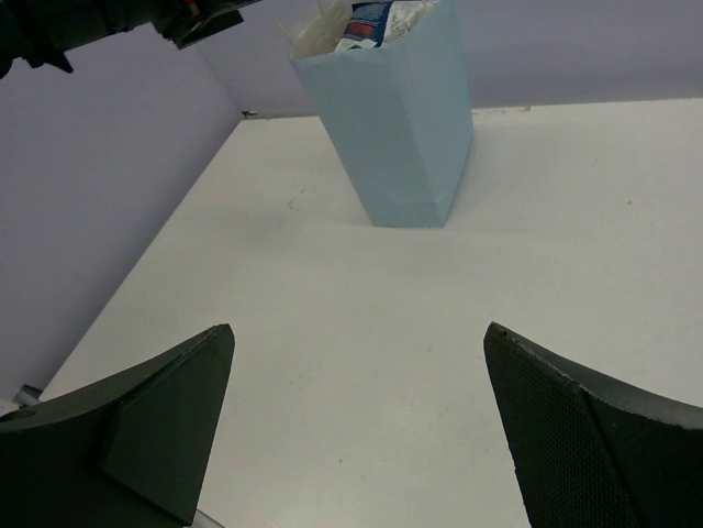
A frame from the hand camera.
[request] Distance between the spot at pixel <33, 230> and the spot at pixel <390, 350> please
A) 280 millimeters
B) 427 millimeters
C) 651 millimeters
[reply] C
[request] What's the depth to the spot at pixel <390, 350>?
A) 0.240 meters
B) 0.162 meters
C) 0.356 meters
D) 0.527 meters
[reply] D
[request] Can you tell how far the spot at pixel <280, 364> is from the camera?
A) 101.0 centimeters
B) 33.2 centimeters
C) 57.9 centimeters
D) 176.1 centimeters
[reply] C
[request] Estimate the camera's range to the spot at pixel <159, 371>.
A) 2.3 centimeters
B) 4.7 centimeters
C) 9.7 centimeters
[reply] C
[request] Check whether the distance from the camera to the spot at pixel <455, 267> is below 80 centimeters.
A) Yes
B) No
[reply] A
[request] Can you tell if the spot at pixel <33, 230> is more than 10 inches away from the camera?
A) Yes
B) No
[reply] A
